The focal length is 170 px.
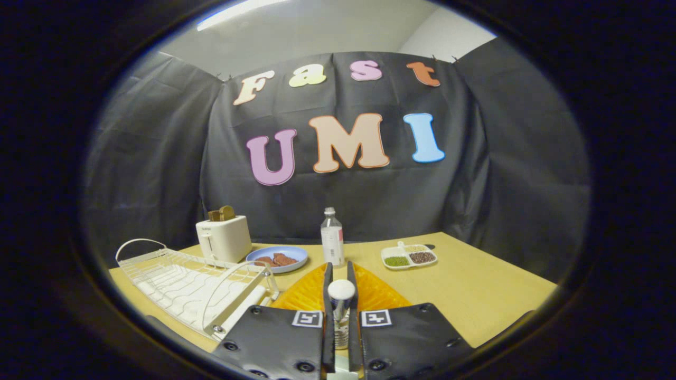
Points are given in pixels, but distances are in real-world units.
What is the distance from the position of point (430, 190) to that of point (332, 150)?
517mm

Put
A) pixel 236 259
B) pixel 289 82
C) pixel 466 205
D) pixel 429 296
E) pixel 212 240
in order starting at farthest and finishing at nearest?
pixel 289 82 → pixel 466 205 → pixel 236 259 → pixel 212 240 → pixel 429 296

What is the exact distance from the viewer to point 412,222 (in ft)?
2.457

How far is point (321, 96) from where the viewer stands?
82.2cm

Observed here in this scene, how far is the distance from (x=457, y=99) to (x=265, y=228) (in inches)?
56.77

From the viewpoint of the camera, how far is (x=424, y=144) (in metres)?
0.755

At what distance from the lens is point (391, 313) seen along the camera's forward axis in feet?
0.205

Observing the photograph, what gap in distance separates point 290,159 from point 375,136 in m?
0.447

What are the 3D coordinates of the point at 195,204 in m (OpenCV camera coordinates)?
(-0.882, 0.055, 0.757)

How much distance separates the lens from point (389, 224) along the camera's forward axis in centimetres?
78.3

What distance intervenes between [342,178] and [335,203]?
0.469 feet

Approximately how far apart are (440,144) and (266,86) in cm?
114.3

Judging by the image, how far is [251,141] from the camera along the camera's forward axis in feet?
2.780

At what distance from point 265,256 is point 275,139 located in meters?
0.678

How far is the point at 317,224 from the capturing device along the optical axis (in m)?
0.847

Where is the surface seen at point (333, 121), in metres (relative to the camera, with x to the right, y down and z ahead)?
(-0.045, -0.444, 0.811)

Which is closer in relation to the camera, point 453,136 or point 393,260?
point 393,260

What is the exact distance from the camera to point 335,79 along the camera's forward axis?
0.812 m

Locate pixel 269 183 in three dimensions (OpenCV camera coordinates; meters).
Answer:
(-0.382, -0.079, 0.852)

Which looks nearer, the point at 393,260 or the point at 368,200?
the point at 393,260

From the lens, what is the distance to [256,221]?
87.0 centimetres

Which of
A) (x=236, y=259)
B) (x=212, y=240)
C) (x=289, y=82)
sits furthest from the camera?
(x=289, y=82)

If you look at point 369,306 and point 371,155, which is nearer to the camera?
point 369,306
